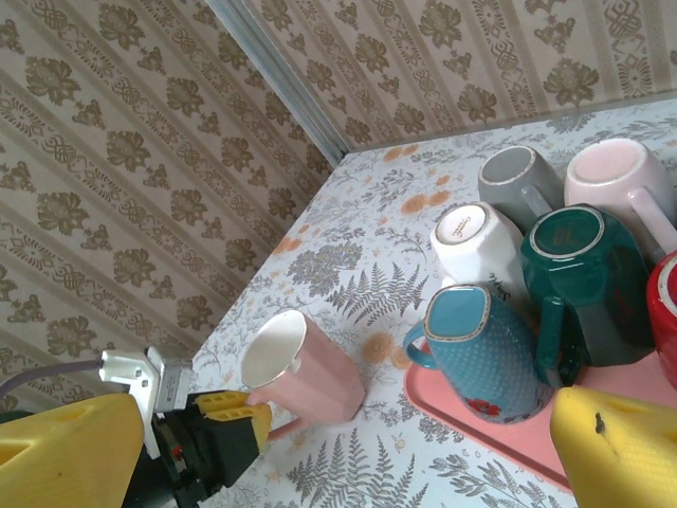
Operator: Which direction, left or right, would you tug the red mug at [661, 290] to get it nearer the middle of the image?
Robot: left
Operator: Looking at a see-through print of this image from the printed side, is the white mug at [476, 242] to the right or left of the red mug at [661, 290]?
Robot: left
